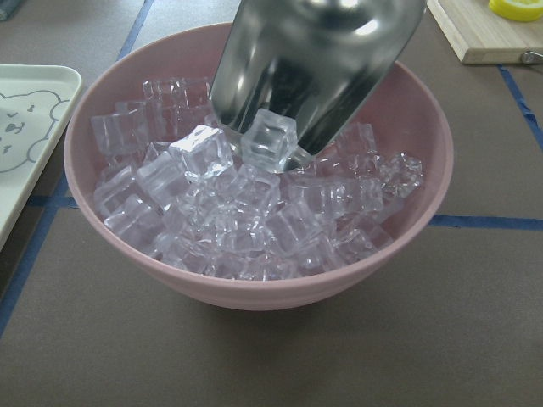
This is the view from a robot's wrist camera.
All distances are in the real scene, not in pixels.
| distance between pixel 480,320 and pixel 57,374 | 25.3 cm. |
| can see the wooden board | YES. |
